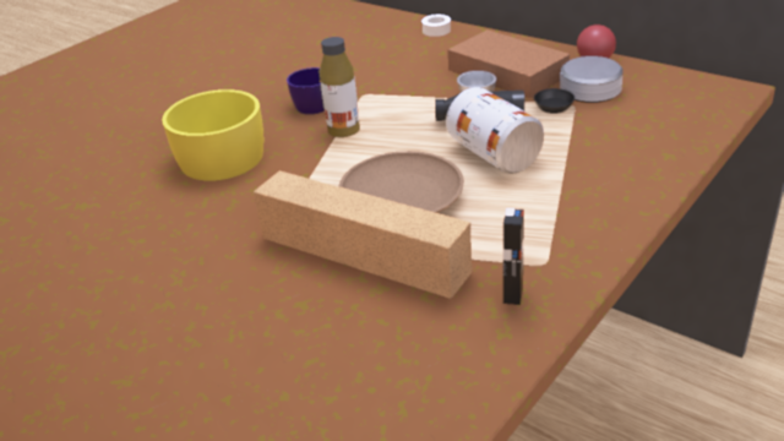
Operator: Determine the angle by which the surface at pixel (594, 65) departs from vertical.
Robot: 90°
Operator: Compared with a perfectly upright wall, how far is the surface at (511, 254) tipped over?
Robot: 0°
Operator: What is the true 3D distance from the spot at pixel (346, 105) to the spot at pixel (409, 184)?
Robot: 16.1 cm
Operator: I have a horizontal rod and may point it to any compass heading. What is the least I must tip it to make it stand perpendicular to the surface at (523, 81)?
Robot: 1°
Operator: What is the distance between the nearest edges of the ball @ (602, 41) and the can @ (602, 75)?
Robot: 2.5 cm
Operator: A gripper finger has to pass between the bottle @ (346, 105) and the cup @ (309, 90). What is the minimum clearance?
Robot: 3.9 cm
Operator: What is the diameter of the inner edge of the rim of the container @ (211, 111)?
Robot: 11.5 cm
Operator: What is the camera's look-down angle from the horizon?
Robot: 35°
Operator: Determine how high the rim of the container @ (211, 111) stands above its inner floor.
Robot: 6.6 cm
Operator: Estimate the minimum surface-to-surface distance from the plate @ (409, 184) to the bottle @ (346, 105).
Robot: 9.6 cm
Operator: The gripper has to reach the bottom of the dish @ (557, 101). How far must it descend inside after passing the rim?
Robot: 1.1 cm
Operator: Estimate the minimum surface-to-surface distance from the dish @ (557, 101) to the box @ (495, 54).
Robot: 1.6 cm
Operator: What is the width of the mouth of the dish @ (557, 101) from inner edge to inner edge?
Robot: 5.4 cm
